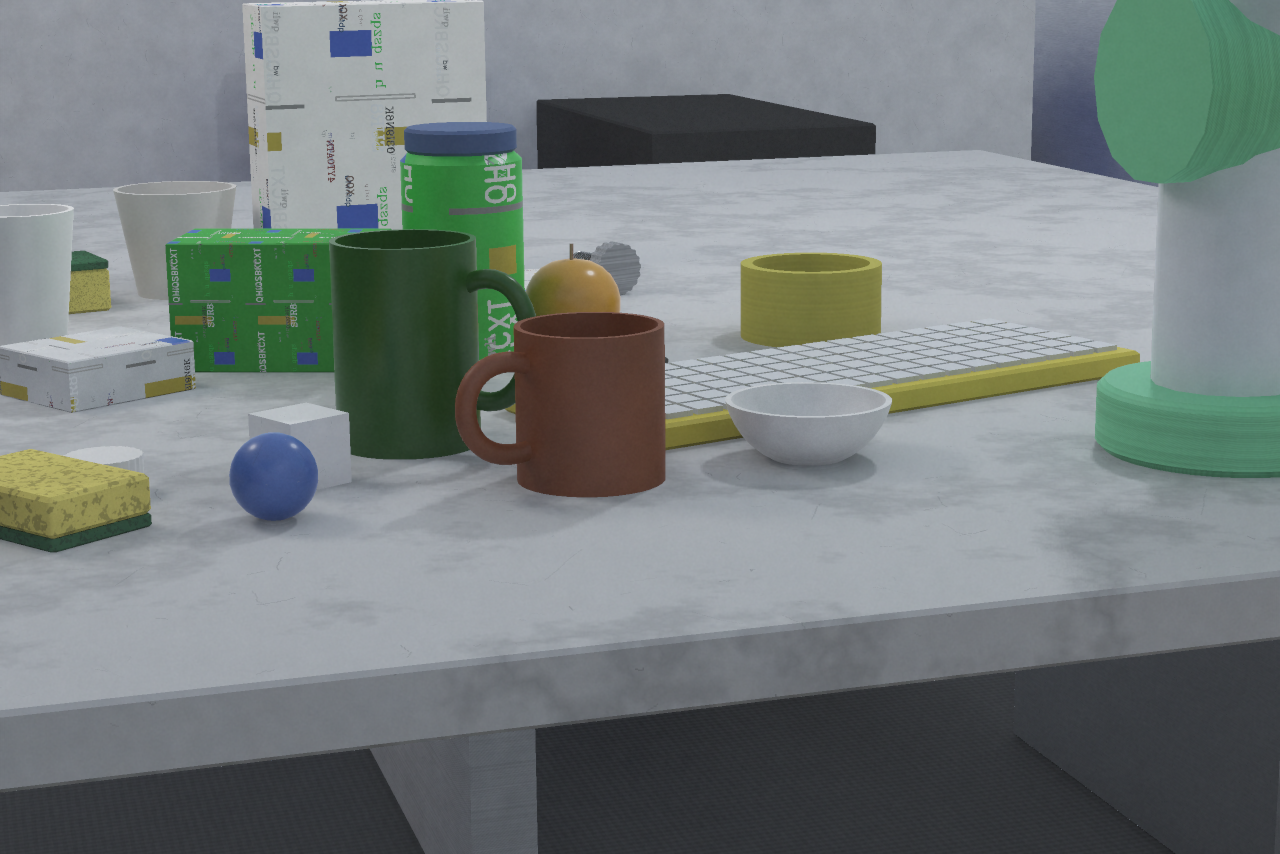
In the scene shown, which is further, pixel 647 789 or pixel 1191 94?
pixel 647 789

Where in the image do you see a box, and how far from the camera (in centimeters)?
(254, 298), 130.9 centimeters

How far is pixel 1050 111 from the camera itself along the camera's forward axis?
3036 mm

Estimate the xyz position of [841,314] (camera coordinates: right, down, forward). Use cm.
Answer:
(12.7, -7.1, 137.3)

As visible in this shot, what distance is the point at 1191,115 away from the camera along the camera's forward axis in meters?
1.017

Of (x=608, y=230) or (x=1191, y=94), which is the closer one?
(x=1191, y=94)

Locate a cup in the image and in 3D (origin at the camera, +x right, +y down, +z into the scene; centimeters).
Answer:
[167,223], at (-33.8, -14.5, 155.9)

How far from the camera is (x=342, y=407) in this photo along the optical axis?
3.644 feet

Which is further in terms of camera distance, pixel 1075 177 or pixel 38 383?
pixel 1075 177

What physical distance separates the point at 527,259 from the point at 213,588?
897 mm

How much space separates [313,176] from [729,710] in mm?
1965

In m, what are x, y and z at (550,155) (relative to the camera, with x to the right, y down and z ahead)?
(-0.173, -0.525, 4.215)

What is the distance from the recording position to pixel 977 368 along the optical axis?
1.231m

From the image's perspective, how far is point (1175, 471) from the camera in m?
1.057

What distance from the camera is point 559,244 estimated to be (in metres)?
1.839

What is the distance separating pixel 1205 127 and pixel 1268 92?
0.035 m

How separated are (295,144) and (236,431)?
18.29 inches

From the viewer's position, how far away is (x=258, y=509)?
0.973 m

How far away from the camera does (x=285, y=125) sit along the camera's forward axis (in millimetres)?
1574
